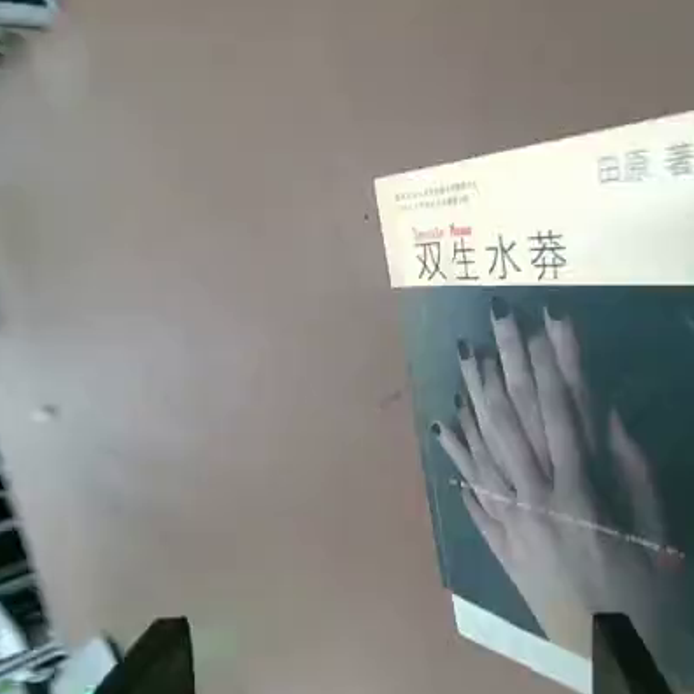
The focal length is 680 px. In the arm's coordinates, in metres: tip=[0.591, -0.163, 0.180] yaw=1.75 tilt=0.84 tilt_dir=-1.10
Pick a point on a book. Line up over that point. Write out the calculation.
Book: pixel (586, 281)
Spot straight below the gripper: (663, 459)
Offset right in the picture ≈ -0.034 m
Offset up in the picture ≈ 0.057 m
Picture right, in the arm's axes = (cos(yaw), sin(yaw)) = (cos(1.75), sin(1.75)) = (-0.178, 0.984)
Picture up, in the arm's axes = (-sin(yaw), cos(yaw)) = (-0.984, -0.178)
Move = offset right × picture right + offset up × picture up = -0.034 × (-0.178, 0.984) + 0.057 × (-0.984, -0.178) = (-0.050, -0.044) m
Target = tip + move = (0.591, -0.163) + (-0.050, -0.044) = (0.541, -0.207) m
Length of the move = √((-0.050)² + (-0.044)²) = 0.067 m
Lined up before the move (within 0.02 m)? 0.067 ≥ 0.02, so no
